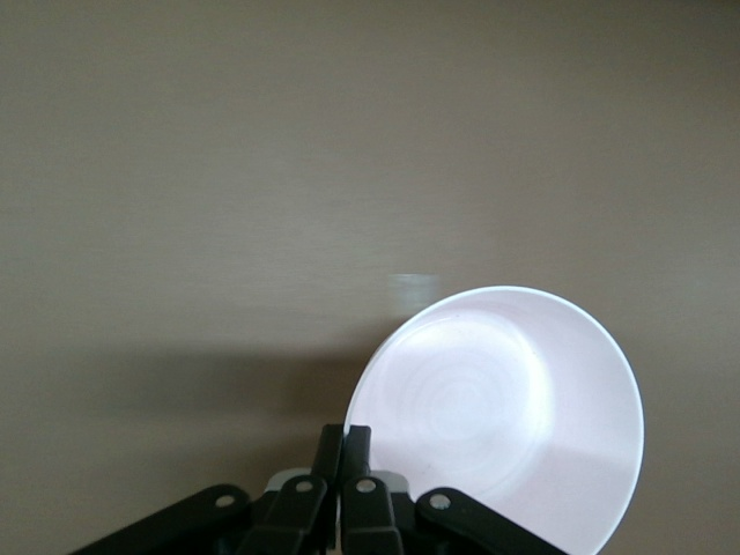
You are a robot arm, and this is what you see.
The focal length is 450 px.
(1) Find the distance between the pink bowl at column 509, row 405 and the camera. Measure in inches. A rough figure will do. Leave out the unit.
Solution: 8
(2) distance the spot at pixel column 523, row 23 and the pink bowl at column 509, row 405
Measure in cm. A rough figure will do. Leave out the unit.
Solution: 23
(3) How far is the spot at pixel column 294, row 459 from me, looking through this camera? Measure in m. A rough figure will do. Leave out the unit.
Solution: 0.23
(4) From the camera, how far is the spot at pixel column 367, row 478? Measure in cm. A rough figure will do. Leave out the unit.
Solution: 12
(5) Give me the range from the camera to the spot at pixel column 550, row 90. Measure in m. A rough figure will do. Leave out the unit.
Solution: 0.27
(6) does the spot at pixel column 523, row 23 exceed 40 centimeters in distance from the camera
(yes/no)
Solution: no
